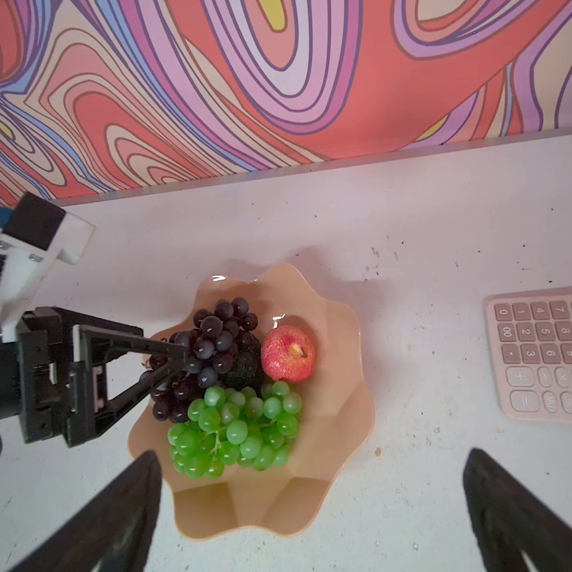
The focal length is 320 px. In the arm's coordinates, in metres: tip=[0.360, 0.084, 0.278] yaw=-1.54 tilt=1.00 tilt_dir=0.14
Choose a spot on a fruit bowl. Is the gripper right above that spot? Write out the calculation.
Fruit bowl: pixel (273, 499)
Where the gripper would land: (360, 481)
Offset right in the image: about -0.081 m
Offset up in the image: about -0.014 m
Image right, in the arm's axes = (cos(yaw), sin(yaw)) = (cos(-1.54), sin(-1.54)) = (0.031, -1.000)
Image up, in the arm's axes = (-sin(yaw), cos(yaw)) = (1.000, 0.031)
Move = offset right * image right + offset up * image up = -0.081 * (0.031, -1.000) + (-0.014) * (1.000, 0.031) = (-0.017, 0.081) m
Goal = tip + move = (0.360, 0.084) + (-0.017, 0.081) = (0.343, 0.165) m
Length of the move = sqrt((-0.017)^2 + 0.081^2) = 0.083 m
Lined up (within 0.02 m)? 0.083 >= 0.02, so no
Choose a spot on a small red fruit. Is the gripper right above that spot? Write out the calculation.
Small red fruit: pixel (289, 352)
Where the gripper would land: (360, 481)
Offset right in the image: about -0.066 m
Offset up in the image: about 0.111 m
Image right, in the arm's axes = (cos(yaw), sin(yaw)) = (cos(-1.54), sin(-1.54)) = (0.031, -1.000)
Image up, in the arm's axes = (-sin(yaw), cos(yaw)) = (1.000, 0.031)
Move = offset right * image right + offset up * image up = -0.066 * (0.031, -1.000) + 0.111 * (1.000, 0.031) = (0.109, 0.069) m
Goal = tip + move = (0.360, 0.084) + (0.109, 0.069) = (0.469, 0.153) m
Length of the move = sqrt(0.109^2 + 0.069^2) = 0.129 m
Lined up (within 0.02 m)? 0.129 >= 0.02, so no
